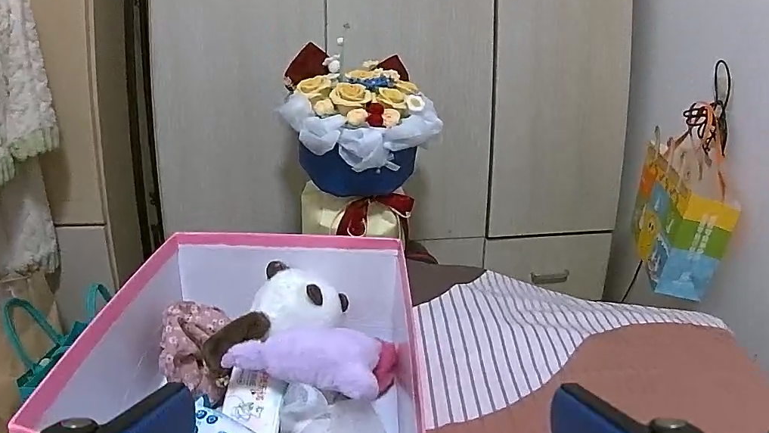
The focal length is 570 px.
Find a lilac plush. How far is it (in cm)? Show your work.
Location: (337, 358)
Edge pixels: (301, 382), (315, 328)
Size in the image = sqrt((315 - 301)^2 + (382 - 328)^2) = 56 px
Physical size ≈ 3.8 cm
Depth = focal length * physical size / size in the image = 570 * 3.8 / 56 = 38.7 cm
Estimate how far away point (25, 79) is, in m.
0.96
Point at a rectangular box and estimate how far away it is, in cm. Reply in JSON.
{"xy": [110, 369], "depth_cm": 34.9}
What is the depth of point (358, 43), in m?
1.07
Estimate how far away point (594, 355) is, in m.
0.52
